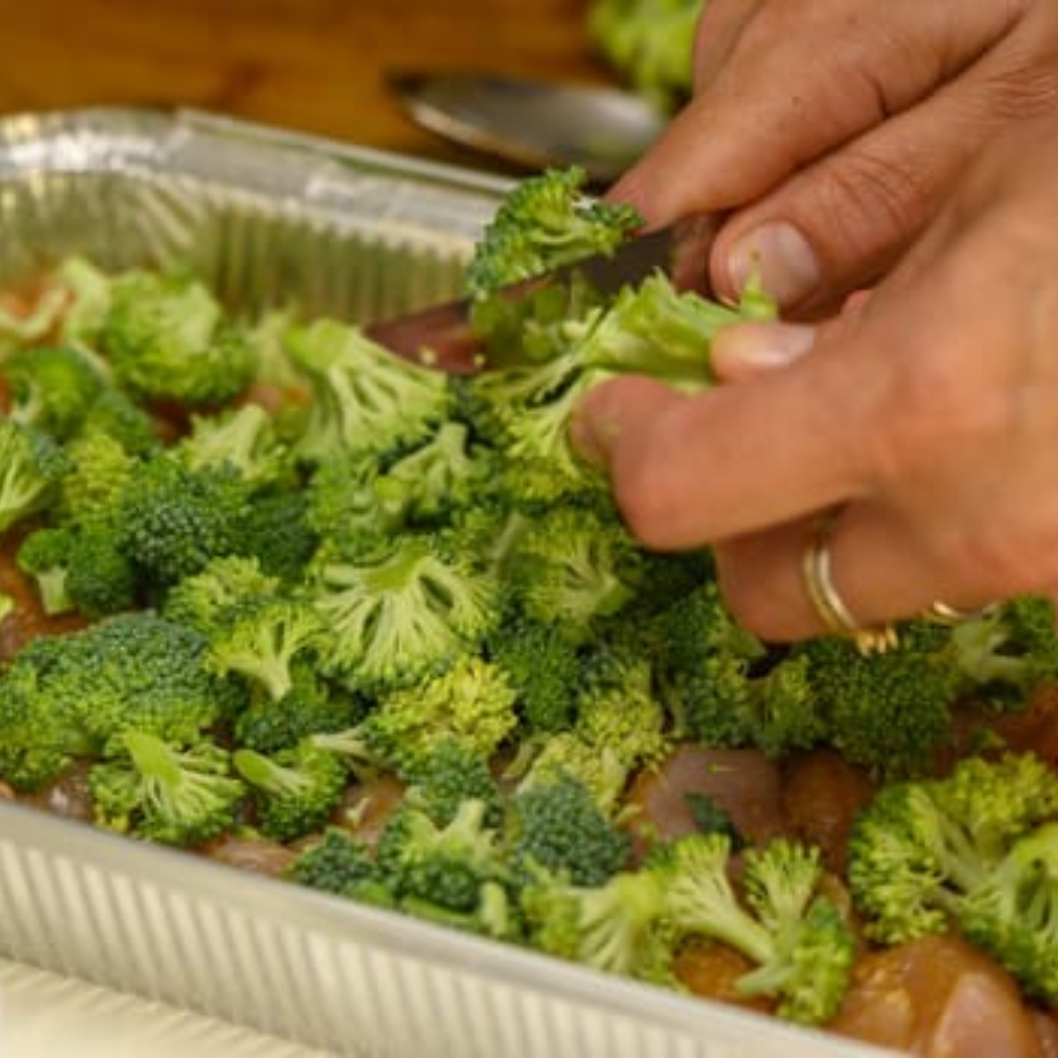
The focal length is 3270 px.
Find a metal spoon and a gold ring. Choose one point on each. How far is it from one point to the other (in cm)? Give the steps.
Metal spoon: at (533, 119), depth ≈ 91.1 cm
Gold ring: at (835, 600), depth ≈ 54.4 cm
Offset in the image plane ≈ 12.9 cm
Depth offset = 91.1 - 54.4 = 36.7 cm
Distance = √(offset in the image plane² + depth offset²) = √(12.9² + 36.7²) = 38.9 cm
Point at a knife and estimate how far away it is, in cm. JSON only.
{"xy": [454, 318], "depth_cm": 67.4}
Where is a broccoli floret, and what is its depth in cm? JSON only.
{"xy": [101, 696], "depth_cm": 61.3}
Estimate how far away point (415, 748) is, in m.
0.608
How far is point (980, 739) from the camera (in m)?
0.614
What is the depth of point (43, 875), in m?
0.578
